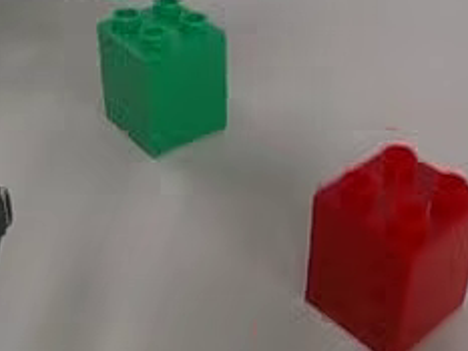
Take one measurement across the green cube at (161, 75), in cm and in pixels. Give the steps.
Actual size ≈ 4.1 cm
Edge pixels: (104, 80), (226, 71)
Apparent size = √((226 − 104)² + (80 − 71)²) = 122 px
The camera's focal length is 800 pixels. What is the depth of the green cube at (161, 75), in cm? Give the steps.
Distance = focal length × actual size ÷ apparent size = 800 × 4.1 ÷ 122 = 26.9 cm
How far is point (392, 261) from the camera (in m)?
0.179
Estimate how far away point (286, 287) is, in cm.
21.6
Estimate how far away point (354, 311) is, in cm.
19.7
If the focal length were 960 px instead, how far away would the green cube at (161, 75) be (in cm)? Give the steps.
Distance = focal length × actual size ÷ apparent size = 960 × 4.1 ÷ 122 = 32.3 cm
